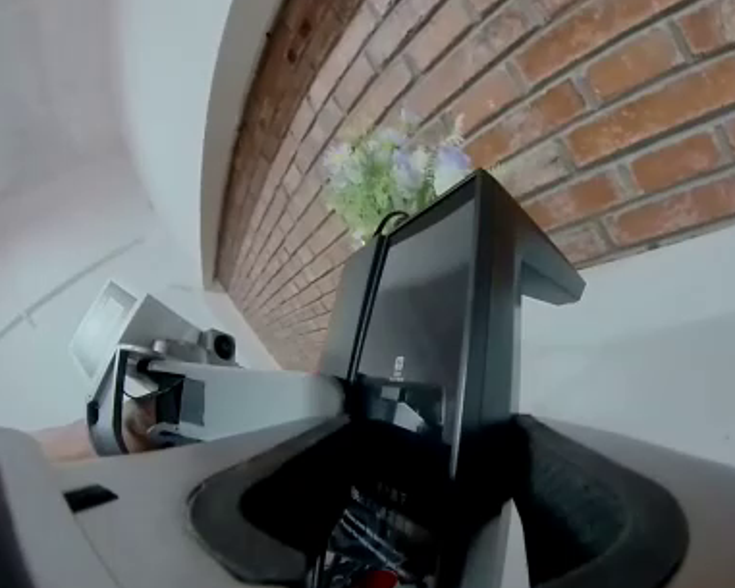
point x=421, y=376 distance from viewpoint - 10.5 centimetres
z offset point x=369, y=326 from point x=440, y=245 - 2.1 centimetres
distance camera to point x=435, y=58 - 33.6 centimetres
